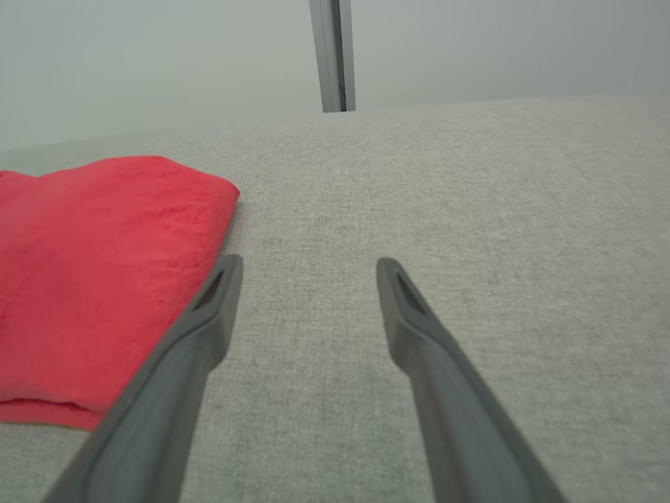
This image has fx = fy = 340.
- distance camera to pixel (417, 23): 55 centimetres
- more distant: pixel (88, 78) or pixel (615, 113): Pixel (88, 78)
- pixel (417, 40) range from camera: 56 centimetres
- pixel (232, 417) depth: 13 centimetres
- pixel (569, 52) z distance from camera: 55 centimetres
